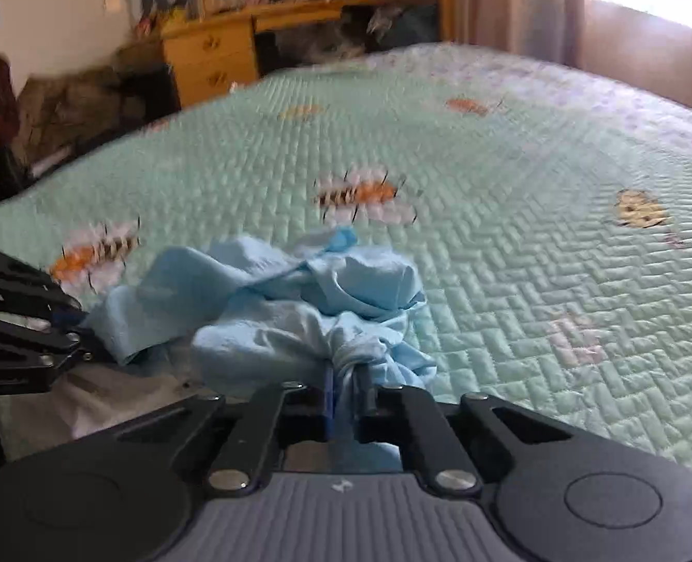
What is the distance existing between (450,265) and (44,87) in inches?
65.18

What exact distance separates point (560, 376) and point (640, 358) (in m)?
0.078

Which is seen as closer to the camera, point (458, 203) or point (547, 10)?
point (458, 203)

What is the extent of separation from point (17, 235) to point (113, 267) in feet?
0.956

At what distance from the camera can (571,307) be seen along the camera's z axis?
0.277m

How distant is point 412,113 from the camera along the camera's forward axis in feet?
2.175

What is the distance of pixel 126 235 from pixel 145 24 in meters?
1.693

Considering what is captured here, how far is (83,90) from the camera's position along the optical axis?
111.4 cm

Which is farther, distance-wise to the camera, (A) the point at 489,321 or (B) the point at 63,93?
(B) the point at 63,93

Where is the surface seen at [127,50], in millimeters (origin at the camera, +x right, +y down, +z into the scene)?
(-989, -1035, 1311)

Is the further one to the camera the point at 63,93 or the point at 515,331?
the point at 63,93

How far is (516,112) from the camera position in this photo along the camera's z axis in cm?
67.3

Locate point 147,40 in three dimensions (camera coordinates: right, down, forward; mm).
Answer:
(-797, -961, 1183)

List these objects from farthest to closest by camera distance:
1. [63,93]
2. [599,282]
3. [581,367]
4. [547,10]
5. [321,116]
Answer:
[547,10] → [63,93] → [321,116] → [599,282] → [581,367]

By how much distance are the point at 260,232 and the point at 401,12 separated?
2.159 meters

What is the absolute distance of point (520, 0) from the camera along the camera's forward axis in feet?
5.098

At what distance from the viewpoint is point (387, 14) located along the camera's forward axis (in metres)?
1.895

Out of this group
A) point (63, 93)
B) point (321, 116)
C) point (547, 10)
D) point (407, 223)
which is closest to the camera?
point (407, 223)

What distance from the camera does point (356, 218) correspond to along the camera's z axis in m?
0.393

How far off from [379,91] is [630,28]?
1.879m

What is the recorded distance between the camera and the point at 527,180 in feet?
1.440

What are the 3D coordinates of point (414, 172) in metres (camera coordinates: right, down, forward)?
(0.086, -0.135, 0.465)

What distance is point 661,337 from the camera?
0.238 m
